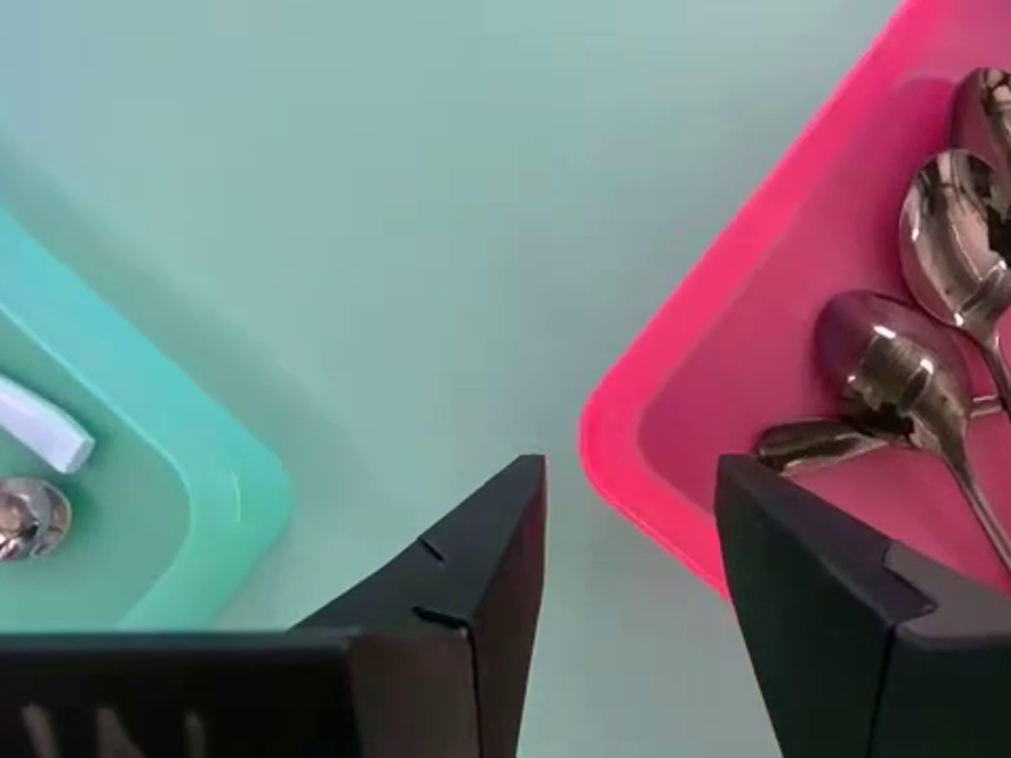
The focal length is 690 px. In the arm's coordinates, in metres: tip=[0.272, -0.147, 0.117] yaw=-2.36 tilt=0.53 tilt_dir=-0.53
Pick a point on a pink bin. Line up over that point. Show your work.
Pink bin: pixel (757, 295)
Going straight down, the gripper lands at: (668, 490)
Error right in the picture: about 0.030 m
Error up in the picture: about 0.063 m
Picture right, in the arm's axes = (cos(yaw), sin(yaw)) = (cos(-2.36), sin(-2.36)) = (-0.710, -0.704)
Picture up, in the arm's axes = (-sin(yaw), cos(yaw)) = (0.704, -0.710)
Move = error right * picture right + error up * picture up = 0.030 * (-0.710, -0.704) + 0.063 * (0.704, -0.710) = (0.023, -0.066) m
Target = tip + move = (0.272, -0.147) + (0.023, -0.066) = (0.295, -0.213) m
Distance to move = sqrt(0.023^2 + (-0.066)^2) = 0.070 m
Lined up to begin with (within 0.02 m)? 0.070 >= 0.02, so no
